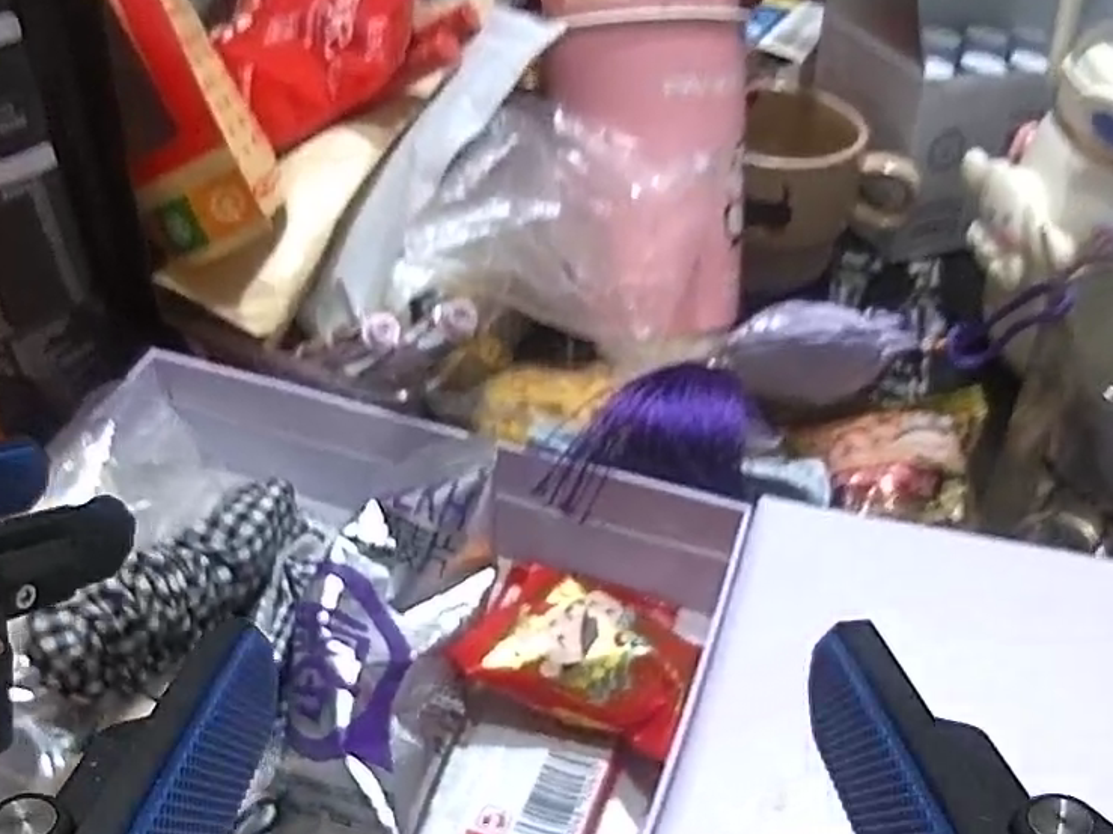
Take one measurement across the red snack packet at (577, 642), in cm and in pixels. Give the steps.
Real span ≈ 3.7 cm
Endpoints: (551, 715), (598, 588)
Apparent span = √((598 − 551)² + (715 − 588)²) = 135 px
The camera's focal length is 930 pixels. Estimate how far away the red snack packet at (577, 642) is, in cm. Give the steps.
Distance from the camera = focal length × real span / apparent span = 930 × 3.7 / 135 = 25.5 cm
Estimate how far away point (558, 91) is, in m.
0.316
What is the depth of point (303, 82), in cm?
38.5
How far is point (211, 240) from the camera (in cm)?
30.5
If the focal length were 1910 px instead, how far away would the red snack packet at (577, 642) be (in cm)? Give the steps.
Distance from the camera = focal length × real span / apparent span = 1910 × 3.7 / 135 = 52.3 cm
